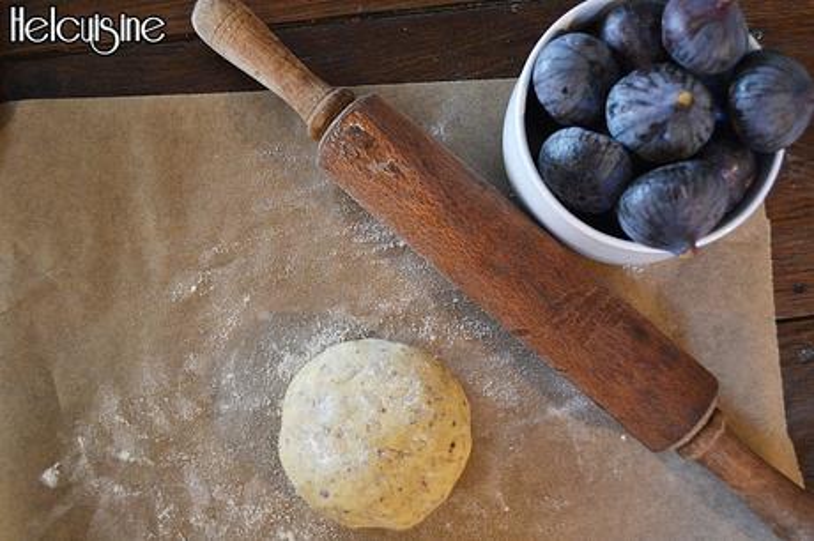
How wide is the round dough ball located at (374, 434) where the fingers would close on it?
Approx. 10.2 centimetres
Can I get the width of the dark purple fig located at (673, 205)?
Approx. 4.1 centimetres
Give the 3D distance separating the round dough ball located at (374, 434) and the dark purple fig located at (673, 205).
Approx. 19.8 centimetres
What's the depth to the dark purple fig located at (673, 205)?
Approx. 65.7 centimetres
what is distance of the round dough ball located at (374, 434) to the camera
Approx. 72.8 centimetres
